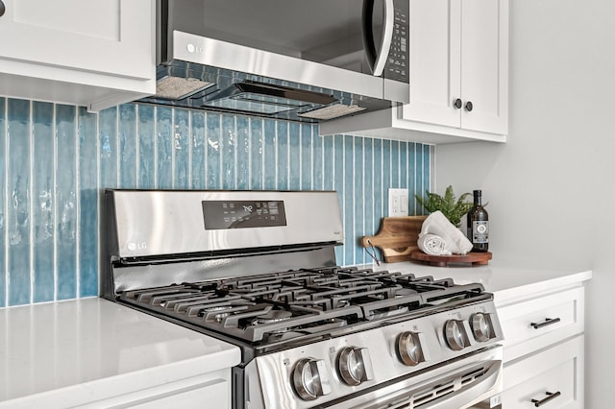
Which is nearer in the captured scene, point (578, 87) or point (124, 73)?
point (124, 73)

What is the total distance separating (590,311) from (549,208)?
0.40m

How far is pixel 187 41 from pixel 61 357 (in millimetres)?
667

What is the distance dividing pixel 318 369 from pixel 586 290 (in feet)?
4.55

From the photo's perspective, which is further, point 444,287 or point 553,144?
point 553,144

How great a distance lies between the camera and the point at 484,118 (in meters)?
2.02

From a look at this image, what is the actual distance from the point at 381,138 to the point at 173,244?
1.04 metres

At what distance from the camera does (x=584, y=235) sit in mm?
1953

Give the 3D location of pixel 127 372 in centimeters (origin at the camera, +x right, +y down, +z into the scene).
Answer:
(-27, 25, 80)

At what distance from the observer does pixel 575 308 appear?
1.90m

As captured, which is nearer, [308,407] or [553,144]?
[308,407]

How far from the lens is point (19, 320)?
1143 millimetres

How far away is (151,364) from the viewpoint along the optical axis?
836 millimetres

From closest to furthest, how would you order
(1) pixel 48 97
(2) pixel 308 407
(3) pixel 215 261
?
(2) pixel 308 407
(1) pixel 48 97
(3) pixel 215 261

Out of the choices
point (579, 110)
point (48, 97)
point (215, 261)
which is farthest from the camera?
point (579, 110)

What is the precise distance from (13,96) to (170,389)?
83 cm

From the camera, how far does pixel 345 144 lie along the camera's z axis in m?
2.02

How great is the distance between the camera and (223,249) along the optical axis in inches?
60.1

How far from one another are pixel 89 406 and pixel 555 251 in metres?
1.77

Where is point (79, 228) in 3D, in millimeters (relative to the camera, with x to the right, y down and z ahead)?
(-581, 60, 1371)

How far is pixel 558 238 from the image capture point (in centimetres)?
202

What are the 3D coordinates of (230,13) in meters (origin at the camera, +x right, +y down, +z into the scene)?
(-0.18, -0.44, 1.23)

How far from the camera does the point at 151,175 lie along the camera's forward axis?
1497 mm
